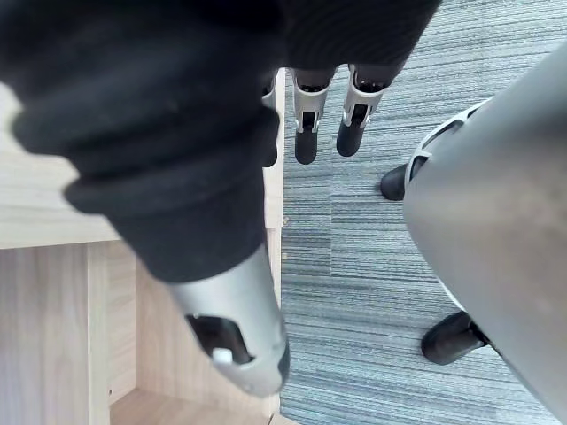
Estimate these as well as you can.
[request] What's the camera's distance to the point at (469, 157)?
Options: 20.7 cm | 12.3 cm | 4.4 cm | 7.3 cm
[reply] 12.3 cm
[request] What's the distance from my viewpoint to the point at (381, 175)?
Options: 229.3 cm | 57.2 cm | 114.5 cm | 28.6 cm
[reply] 57.2 cm
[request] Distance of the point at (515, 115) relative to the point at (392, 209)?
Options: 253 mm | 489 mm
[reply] 489 mm
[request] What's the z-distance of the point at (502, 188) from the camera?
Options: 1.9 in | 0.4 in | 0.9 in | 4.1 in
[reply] 4.1 in
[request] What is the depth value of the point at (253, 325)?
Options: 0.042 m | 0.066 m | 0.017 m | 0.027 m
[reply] 0.066 m
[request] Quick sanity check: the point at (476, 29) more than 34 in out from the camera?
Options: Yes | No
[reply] No
